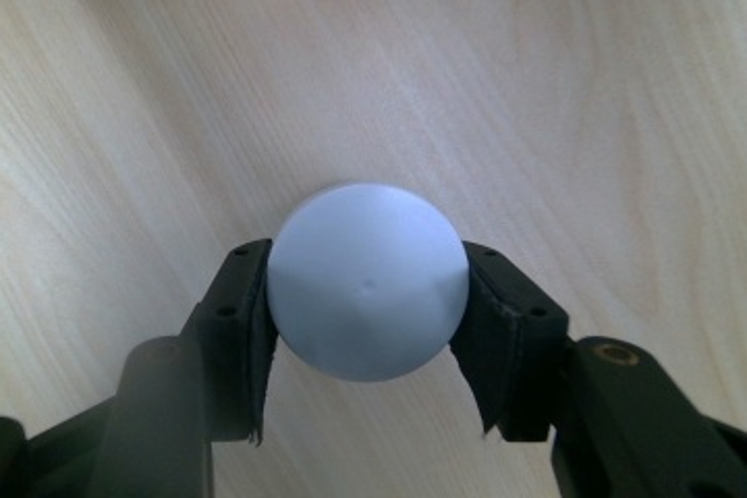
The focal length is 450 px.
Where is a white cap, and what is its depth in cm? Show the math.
Position in the image: (368, 260)
Edge pixels: (268, 282), (467, 282)
Apparent span = 467 − 268 = 199 px
Physical span ≈ 3.8 cm
Distance = focal length × physical span / apparent span = 450 × 3.8 / 199 = 8.6 cm
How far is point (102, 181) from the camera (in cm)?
14.5
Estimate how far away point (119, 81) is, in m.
0.14
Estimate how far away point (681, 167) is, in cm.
14.2
